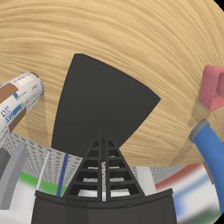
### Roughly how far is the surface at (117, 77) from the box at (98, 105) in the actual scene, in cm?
About 3.7 cm, straight-line.

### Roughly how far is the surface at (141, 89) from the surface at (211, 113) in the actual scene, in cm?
About 31.4 cm, straight-line.

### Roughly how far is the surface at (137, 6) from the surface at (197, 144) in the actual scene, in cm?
About 34.8 cm, straight-line.

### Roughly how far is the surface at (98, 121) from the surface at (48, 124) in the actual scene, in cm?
About 12.1 cm, straight-line.

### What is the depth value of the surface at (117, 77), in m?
Estimated at 0.093 m.

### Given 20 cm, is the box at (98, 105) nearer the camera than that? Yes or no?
yes

